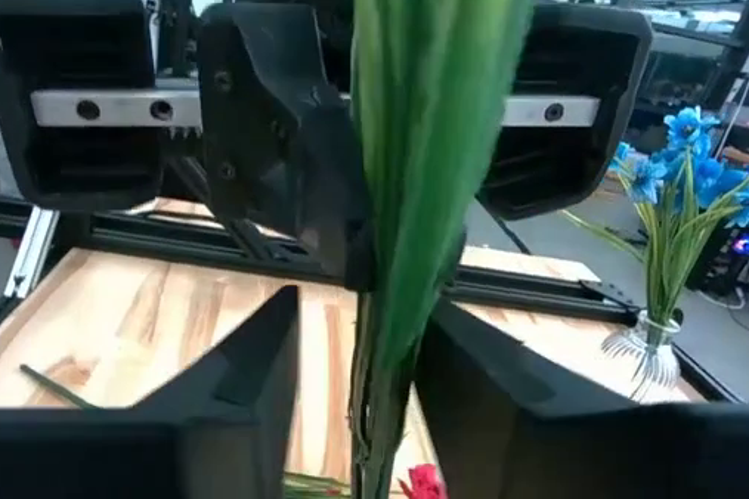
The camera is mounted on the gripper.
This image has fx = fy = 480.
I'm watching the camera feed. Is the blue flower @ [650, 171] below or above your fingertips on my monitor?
The blue flower @ [650, 171] appears above the fingertips in the frame.

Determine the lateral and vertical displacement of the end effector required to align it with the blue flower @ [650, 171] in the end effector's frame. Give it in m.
It's 0.237 metres to the right and 0.029 metres down in the gripper's frame.

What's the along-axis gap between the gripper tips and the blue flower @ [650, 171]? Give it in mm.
251 millimetres from the fingertips.

